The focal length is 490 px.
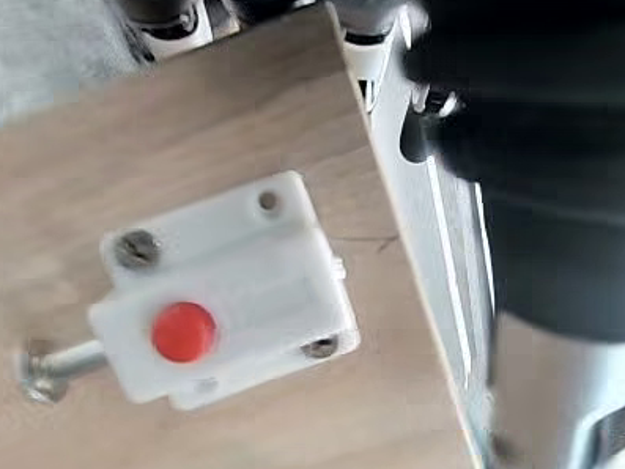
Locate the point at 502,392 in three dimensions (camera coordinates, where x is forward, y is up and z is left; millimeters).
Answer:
(87, -29, -34)

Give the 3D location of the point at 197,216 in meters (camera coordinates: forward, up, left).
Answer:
(0.088, 0.003, 0.020)

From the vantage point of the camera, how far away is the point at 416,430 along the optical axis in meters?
0.102

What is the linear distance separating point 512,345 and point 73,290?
8.1cm

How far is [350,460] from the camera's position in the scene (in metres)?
0.102

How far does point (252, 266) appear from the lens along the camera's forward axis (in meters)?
0.084

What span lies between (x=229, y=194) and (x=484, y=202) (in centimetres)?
4.3

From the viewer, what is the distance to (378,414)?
0.332 ft

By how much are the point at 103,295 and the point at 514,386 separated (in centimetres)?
7.7

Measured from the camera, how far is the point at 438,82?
0.074 m

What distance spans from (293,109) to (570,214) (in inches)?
1.83

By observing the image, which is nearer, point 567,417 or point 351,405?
point 567,417

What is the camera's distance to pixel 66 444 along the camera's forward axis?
9.3 cm

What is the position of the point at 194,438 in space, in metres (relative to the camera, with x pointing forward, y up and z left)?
(0.099, -0.042, 0.024)

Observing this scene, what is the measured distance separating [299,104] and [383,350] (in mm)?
50

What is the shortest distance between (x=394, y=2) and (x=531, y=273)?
0.048 metres

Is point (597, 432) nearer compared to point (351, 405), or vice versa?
point (597, 432)

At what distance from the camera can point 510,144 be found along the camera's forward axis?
0.219 ft

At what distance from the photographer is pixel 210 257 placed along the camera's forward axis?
8.5cm

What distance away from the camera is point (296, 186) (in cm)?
8.9
